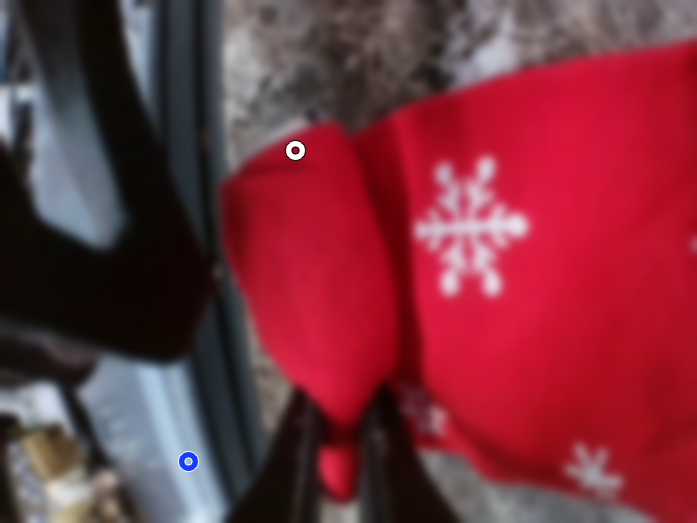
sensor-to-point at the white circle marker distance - 2.7 inches
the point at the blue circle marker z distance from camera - 7.8 inches
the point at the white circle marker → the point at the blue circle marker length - 8.4 inches
